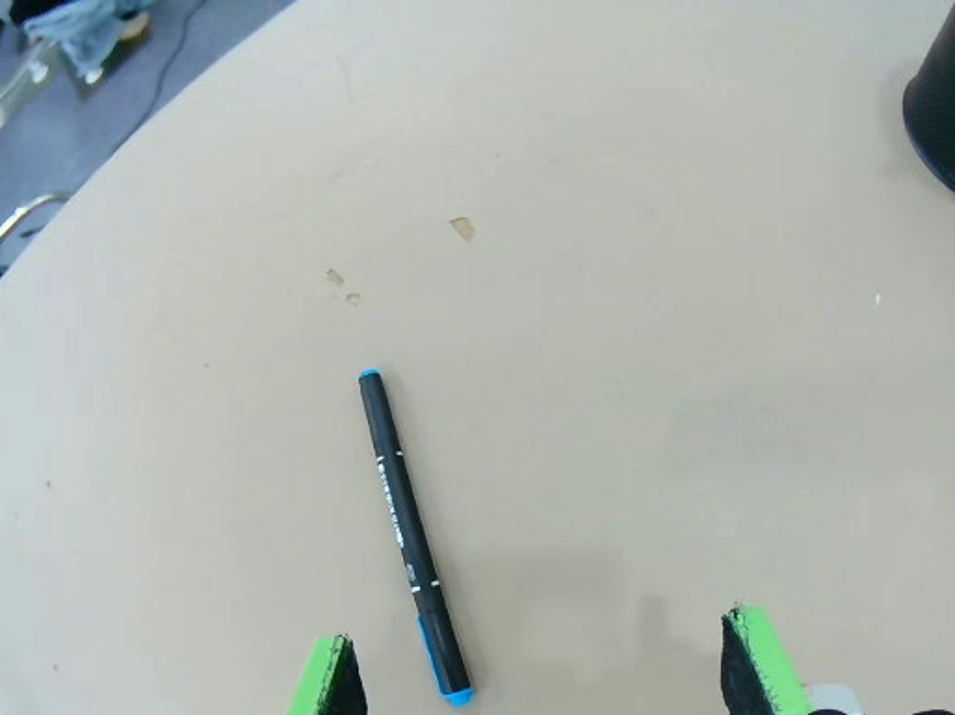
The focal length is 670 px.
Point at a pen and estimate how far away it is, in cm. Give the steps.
Location: (413, 535)
Edges: (362, 371), (459, 705)
Size in pixels = √((459 − 362)² + (705 − 371)²) = 348 px
Physical size ≈ 13.1 cm
Distance = focal length × physical size ÷ size in pixels = 670 × 13.1 ÷ 348 = 25.2 cm
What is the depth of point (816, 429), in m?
0.232
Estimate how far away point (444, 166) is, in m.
0.268
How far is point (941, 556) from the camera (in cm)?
21.9
